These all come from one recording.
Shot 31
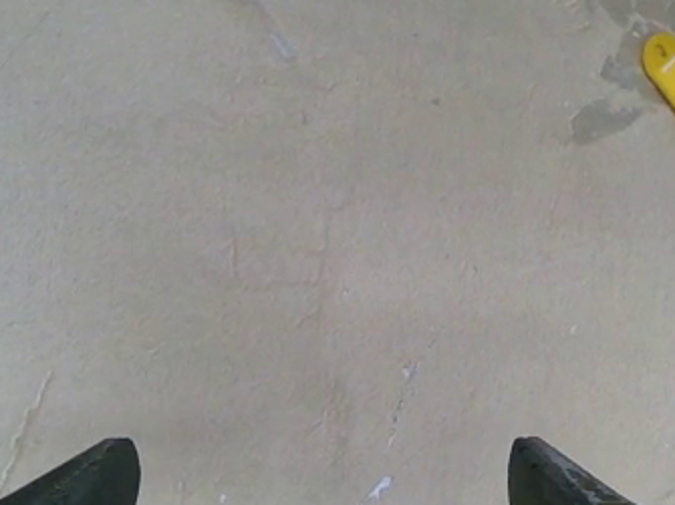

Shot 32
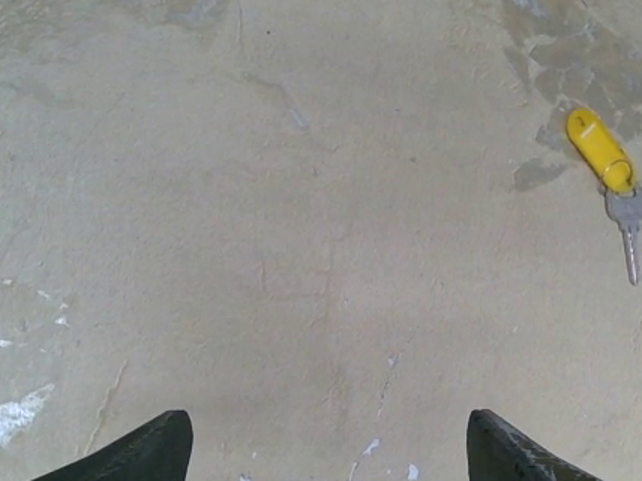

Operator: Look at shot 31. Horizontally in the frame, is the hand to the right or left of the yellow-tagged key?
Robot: left
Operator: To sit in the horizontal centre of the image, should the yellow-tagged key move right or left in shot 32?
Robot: left
